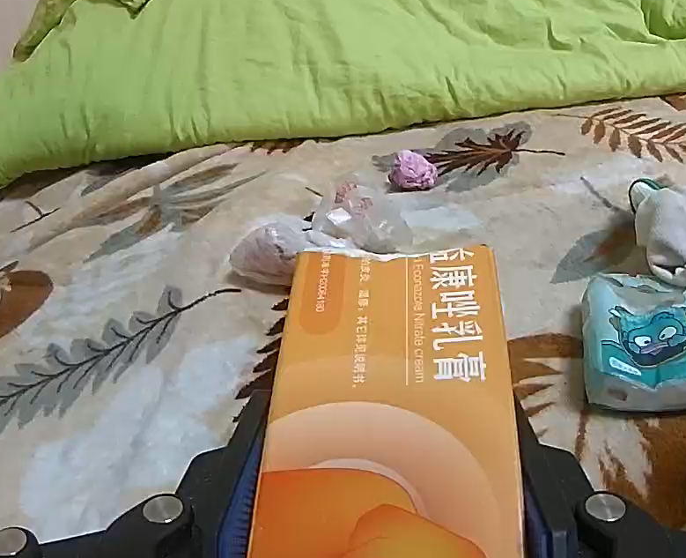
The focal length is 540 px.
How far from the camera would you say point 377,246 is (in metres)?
0.296

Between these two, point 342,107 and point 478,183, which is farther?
point 342,107

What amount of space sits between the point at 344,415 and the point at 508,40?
1.819ft

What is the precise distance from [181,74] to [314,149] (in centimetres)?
16.5

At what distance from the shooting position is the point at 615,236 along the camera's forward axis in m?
0.289

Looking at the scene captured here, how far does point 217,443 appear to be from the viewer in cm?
20.3

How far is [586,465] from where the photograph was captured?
0.541 feet

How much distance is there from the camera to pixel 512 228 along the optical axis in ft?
1.041

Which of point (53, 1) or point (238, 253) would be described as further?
point (53, 1)

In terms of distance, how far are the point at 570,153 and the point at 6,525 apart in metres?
0.440

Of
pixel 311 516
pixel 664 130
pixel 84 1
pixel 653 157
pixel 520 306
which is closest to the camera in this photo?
pixel 311 516

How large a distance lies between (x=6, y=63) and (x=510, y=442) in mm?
1069

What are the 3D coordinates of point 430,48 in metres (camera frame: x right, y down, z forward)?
(0.087, -0.236, 0.517)

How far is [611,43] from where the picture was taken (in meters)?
0.514

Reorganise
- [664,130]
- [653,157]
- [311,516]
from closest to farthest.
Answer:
[311,516] → [653,157] → [664,130]

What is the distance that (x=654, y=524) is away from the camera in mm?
68

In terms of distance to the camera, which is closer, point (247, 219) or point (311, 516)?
point (311, 516)

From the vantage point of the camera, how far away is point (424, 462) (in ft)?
0.290

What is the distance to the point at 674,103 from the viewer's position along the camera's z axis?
47.8cm

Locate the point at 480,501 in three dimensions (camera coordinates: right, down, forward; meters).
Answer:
(0.022, 0.037, 0.082)

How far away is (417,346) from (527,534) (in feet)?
0.137

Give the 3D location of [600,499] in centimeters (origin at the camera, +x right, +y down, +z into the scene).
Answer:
(4.1, 3.6, 7.6)

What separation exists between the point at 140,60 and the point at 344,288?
0.500m
